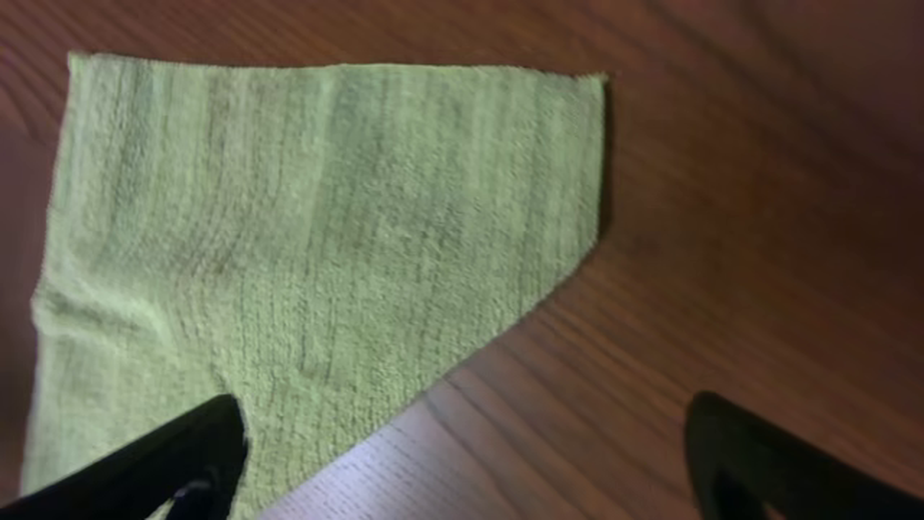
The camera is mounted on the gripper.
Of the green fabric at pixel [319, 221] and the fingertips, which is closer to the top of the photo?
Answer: The green fabric at pixel [319, 221].
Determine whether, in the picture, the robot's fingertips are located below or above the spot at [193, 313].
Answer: Below.
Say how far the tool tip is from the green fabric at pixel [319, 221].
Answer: About 158mm.
